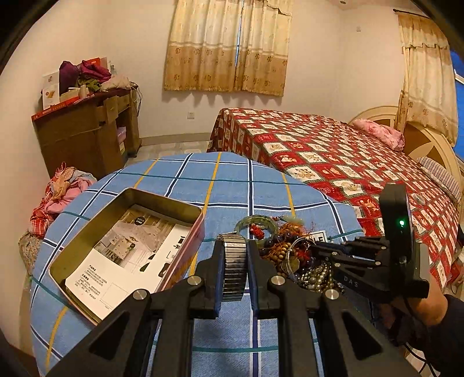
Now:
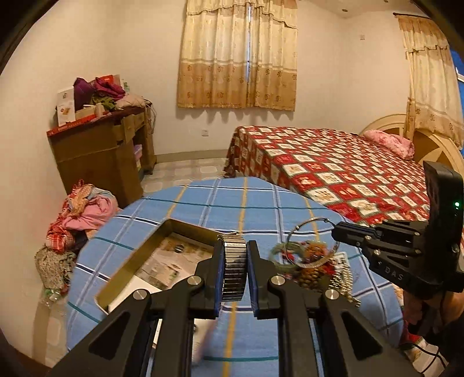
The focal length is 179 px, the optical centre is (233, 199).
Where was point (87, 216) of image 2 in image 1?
[68, 199]
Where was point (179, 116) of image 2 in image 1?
[165, 98]
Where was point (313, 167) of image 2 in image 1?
[295, 146]
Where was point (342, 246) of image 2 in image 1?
[321, 225]
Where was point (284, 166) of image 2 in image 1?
[265, 144]
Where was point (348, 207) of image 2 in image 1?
[330, 186]
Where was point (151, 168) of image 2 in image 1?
[135, 150]
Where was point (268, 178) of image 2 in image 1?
[249, 157]
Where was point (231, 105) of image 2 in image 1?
[218, 88]
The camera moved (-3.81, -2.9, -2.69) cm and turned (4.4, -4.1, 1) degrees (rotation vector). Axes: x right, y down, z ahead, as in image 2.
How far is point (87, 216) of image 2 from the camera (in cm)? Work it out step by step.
Match in image 1: (68, 199)
Lens distortion: too large to triangulate
Depth: about 80.3 cm
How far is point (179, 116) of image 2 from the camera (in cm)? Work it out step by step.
Match in image 1: (165, 98)
Lens distortion: too large to triangulate
Depth: about 191.3 cm
